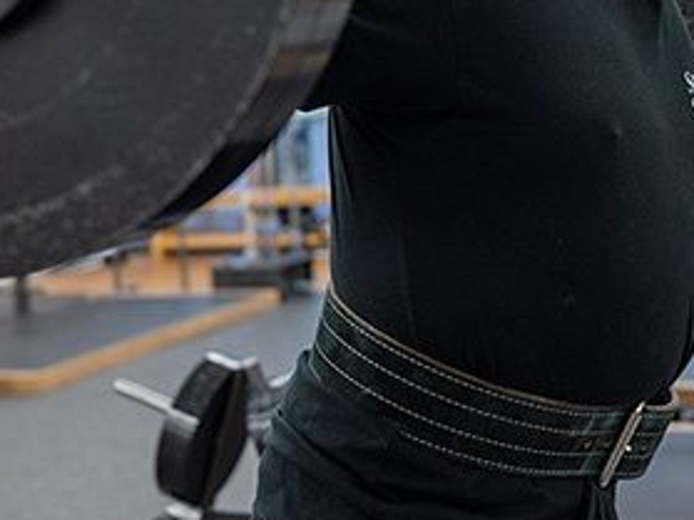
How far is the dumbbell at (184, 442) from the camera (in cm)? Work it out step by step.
Endpoints: (202, 357), (203, 510)
Actual size ≈ 25.7 cm
Apparent size = sqrt((203 - 202)^2 + (510 - 357)^2) = 153 px
Focal length ≈ 1690 px
Distance = focal length * actual size / apparent size = 1690 * 25.7 / 153 = 283.9 cm
